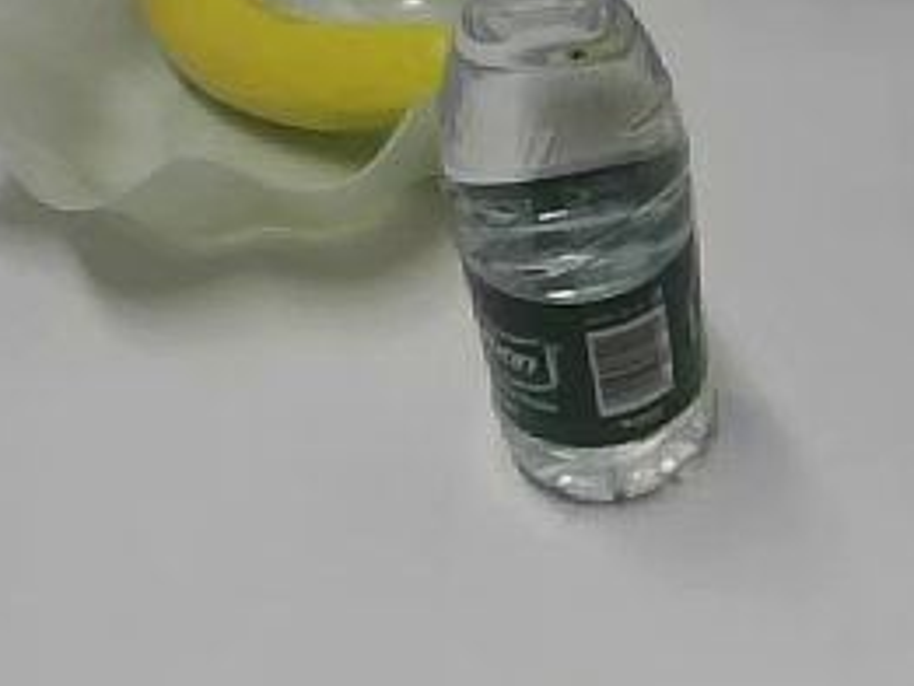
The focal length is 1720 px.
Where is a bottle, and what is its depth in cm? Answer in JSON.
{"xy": [558, 113], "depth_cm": 37.1}
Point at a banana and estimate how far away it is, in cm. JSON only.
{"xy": [309, 75], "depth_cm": 53.7}
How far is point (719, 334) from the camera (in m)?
0.496
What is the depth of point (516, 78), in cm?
36.8
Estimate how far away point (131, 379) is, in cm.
50.1
